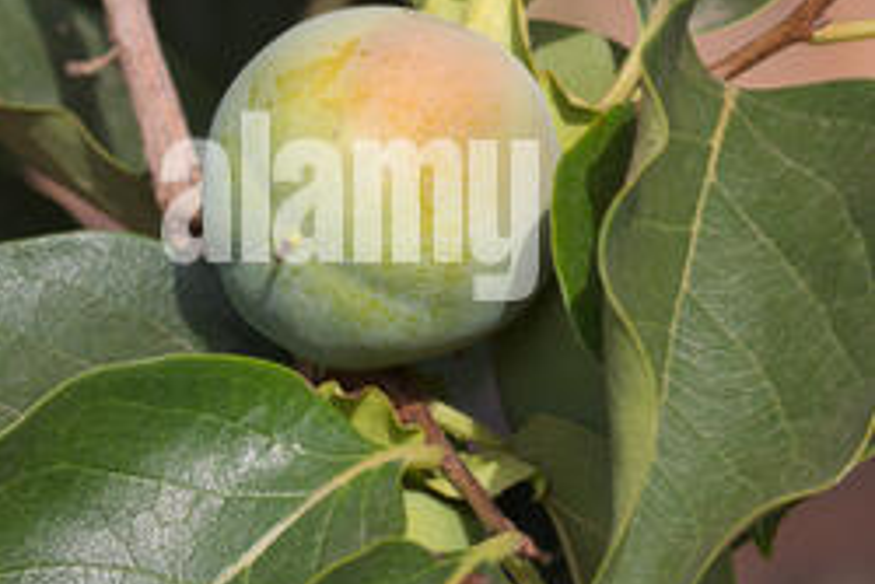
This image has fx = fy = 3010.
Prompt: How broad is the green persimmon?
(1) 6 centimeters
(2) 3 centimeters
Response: 1

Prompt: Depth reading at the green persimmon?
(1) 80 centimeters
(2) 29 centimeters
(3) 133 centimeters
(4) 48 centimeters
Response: 4

